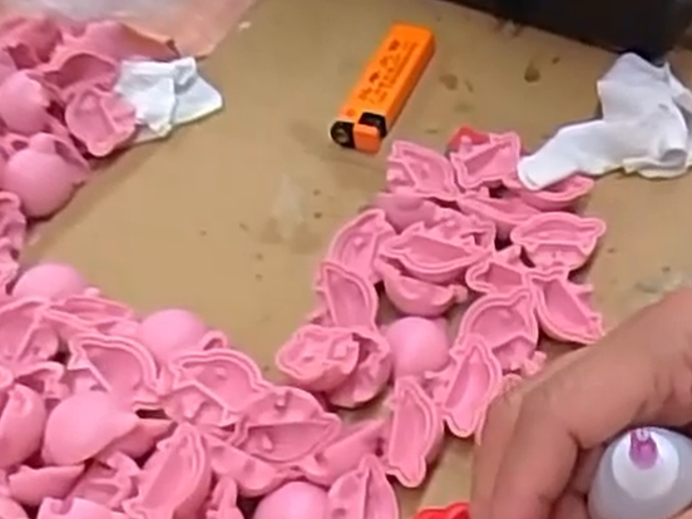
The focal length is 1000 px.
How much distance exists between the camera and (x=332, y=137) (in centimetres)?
46.7

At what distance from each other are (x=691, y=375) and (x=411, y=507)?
13.4 cm

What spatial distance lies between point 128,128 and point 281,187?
0.253 ft

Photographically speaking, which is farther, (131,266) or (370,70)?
(370,70)

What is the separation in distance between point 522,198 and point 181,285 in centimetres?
14.3

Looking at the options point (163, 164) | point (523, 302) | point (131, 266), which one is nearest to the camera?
point (523, 302)

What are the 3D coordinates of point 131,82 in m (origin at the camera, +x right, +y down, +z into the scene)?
(-0.096, -0.080, 0.486)

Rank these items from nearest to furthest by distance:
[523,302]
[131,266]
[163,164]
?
[523,302] → [131,266] → [163,164]

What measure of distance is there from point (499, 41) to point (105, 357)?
0.854 ft

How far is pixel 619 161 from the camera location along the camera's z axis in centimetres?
43.8

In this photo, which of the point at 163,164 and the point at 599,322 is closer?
the point at 599,322

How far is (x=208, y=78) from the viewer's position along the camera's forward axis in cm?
50.5

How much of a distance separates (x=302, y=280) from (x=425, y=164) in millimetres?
76

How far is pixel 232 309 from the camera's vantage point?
1.349 ft

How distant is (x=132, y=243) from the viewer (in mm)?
430

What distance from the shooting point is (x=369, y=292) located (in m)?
0.386

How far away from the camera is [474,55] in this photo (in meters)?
0.507

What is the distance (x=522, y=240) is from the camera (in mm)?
400

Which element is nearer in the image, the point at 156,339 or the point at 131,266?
the point at 156,339

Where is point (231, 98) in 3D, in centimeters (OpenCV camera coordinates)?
(-5.3, -7.6, 49.9)

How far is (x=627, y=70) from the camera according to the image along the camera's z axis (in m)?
0.454

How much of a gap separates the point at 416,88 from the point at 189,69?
0.350 feet

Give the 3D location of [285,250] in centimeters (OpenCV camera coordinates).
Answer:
(-2.4, -0.4, 42.7)
